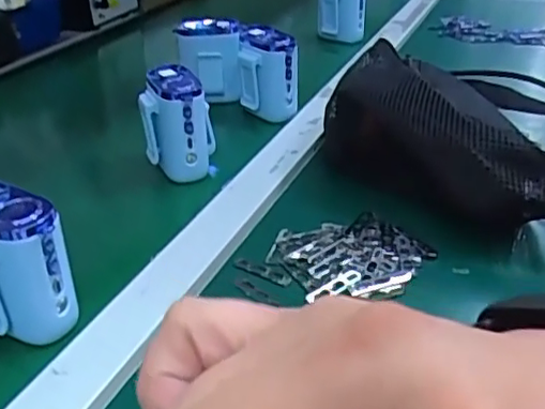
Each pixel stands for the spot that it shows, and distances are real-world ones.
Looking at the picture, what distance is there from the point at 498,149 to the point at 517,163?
0.015 metres

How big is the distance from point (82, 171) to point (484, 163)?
0.691 m

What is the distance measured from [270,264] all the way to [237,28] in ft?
1.103

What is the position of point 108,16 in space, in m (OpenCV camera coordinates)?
(-0.243, -0.279, 0.967)

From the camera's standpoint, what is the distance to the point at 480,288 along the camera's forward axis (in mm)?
423

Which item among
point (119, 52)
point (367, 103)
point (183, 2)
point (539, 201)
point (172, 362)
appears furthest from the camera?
point (183, 2)

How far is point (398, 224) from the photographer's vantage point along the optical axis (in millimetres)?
476

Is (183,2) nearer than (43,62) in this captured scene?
No

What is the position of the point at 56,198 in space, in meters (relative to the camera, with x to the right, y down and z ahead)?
(-0.314, -0.009, 0.943)

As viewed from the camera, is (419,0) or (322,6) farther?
(419,0)

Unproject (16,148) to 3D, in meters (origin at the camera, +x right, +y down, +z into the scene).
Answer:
(-0.351, -0.077, 0.892)

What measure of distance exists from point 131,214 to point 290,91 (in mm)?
444

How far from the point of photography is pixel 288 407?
0.112 m

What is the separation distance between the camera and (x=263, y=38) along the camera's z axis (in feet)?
2.135

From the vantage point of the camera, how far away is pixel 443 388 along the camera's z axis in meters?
0.105

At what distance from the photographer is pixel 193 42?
0.685 metres

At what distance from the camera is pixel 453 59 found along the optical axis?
923mm

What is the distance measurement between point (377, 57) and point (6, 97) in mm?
533

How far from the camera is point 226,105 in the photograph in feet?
2.314

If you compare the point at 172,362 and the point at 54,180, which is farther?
the point at 54,180

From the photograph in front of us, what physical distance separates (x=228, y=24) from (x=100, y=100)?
1.267 ft

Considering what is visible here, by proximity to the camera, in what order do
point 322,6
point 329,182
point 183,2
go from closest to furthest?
point 329,182 < point 322,6 < point 183,2

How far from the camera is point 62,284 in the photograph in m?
0.369
